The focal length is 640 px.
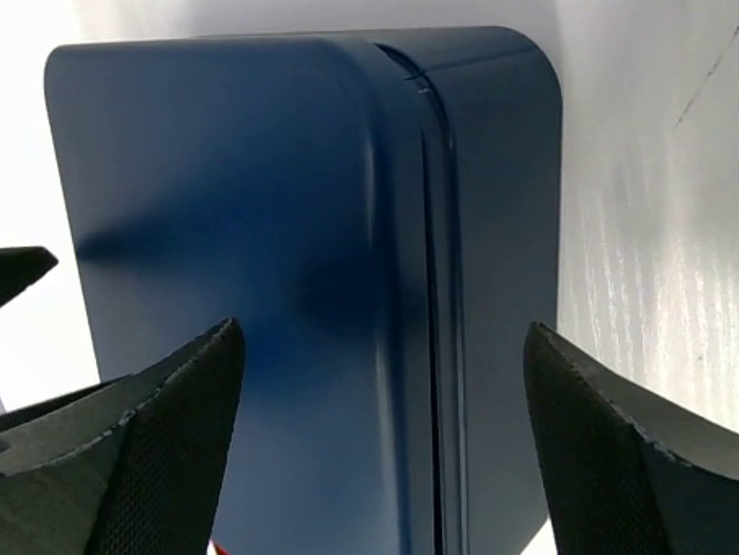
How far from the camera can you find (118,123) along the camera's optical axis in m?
0.20

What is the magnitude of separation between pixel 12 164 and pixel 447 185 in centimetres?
42.1

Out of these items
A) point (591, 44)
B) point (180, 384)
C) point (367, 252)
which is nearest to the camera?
point (180, 384)

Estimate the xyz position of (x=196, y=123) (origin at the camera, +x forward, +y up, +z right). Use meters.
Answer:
(0.168, 0.041, -0.045)

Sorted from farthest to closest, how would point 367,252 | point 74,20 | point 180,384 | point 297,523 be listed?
point 74,20 > point 297,523 > point 367,252 > point 180,384

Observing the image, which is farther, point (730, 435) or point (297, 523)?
point (297, 523)

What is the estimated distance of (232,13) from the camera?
0.24 m

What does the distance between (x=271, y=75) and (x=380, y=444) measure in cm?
8.9

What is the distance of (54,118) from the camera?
234 mm

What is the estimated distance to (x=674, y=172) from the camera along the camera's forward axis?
15.4cm

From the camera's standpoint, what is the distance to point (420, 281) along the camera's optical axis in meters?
0.14

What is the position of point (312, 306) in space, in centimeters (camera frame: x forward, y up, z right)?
(15.6, -0.7, -1.4)

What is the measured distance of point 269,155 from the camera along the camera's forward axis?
0.15 metres

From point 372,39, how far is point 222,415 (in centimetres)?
8.6

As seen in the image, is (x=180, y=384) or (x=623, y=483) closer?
(x=623, y=483)

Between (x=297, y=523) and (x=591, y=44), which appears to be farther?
(x=297, y=523)

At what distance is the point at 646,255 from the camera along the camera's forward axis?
0.17m

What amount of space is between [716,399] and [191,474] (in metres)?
0.14

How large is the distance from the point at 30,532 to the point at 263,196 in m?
0.10

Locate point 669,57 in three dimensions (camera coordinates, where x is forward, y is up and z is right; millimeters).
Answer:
(146, 52, 71)

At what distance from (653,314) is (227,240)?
0.387ft

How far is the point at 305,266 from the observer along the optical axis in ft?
0.50

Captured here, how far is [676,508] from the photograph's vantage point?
70 millimetres
